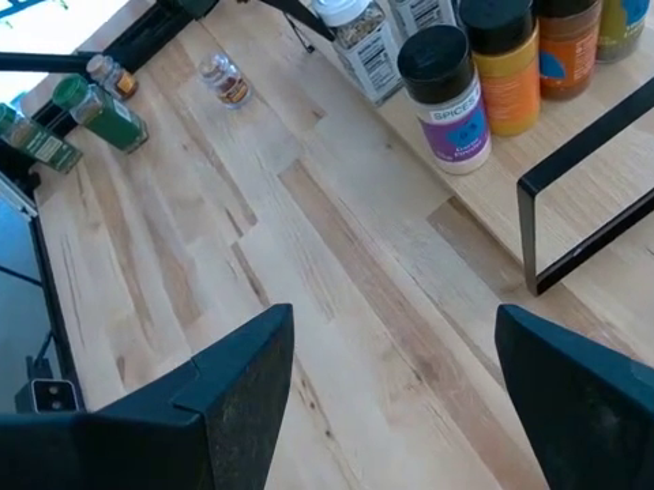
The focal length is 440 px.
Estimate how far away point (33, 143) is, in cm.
60.5
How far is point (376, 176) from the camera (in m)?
0.441
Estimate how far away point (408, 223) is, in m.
0.409
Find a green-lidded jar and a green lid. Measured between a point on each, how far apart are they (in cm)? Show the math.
Green-lidded jar: at (97, 110), depth ≈ 53.6 cm
Green lid: at (70, 93), depth ≈ 52.0 cm
Difference in the image plane ≈ 2.9 cm
Depth difference = 53.6 - 52.0 = 1.6 cm
Total distance = √(difference in the image plane² + depth difference²) = √(2.9² + 1.6²) = 3.3 cm
